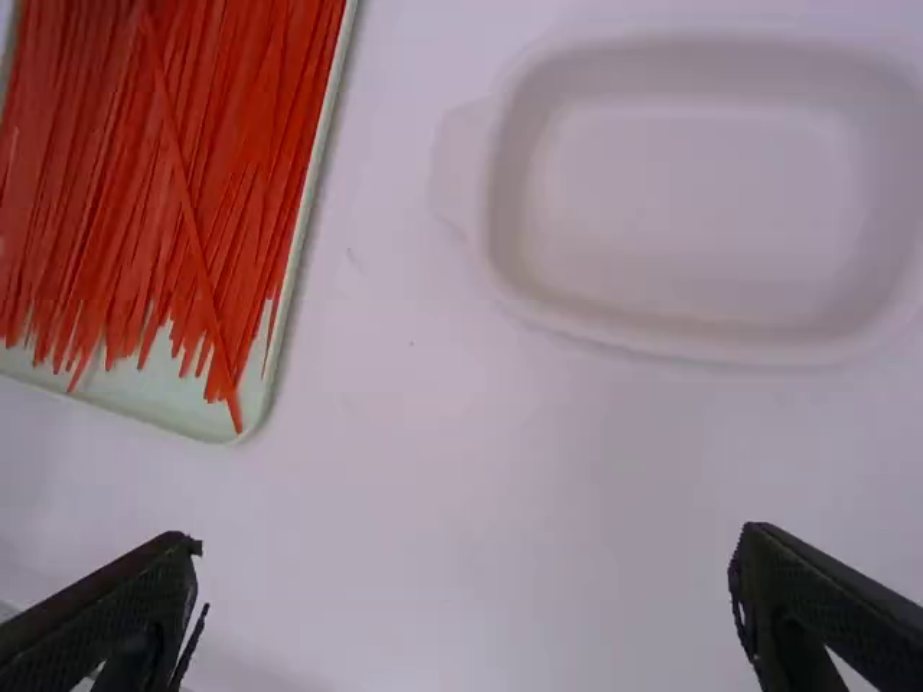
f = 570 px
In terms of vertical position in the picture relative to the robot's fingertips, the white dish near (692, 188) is further up.
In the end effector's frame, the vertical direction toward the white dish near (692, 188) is up.
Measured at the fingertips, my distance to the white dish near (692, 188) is 24.5 centimeters.
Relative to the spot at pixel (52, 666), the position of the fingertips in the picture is higher.
